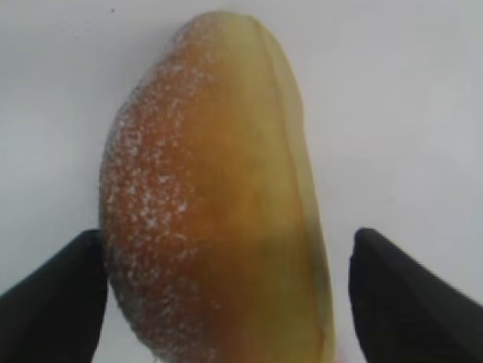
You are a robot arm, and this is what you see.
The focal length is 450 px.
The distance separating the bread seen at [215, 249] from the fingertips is 1.7 centimeters.
